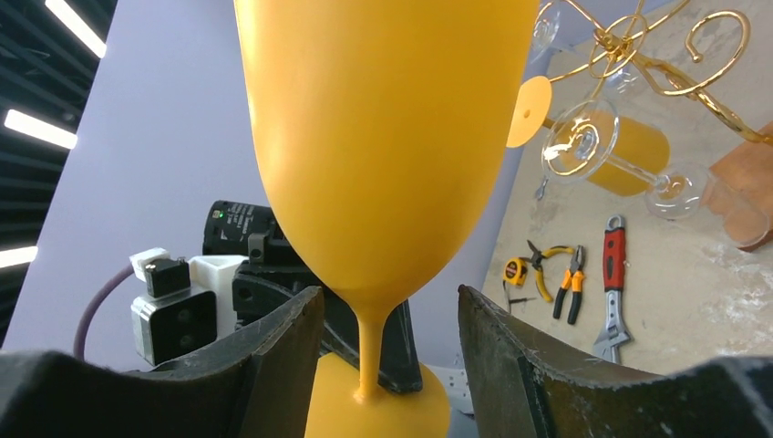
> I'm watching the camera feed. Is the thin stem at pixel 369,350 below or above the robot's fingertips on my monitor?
Below
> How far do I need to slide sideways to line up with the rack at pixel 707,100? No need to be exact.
Right 13 inches
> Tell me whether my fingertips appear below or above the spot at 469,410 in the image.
Above
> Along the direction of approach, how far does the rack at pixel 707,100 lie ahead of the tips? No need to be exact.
11 inches
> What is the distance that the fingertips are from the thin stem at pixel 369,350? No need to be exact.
1 inch
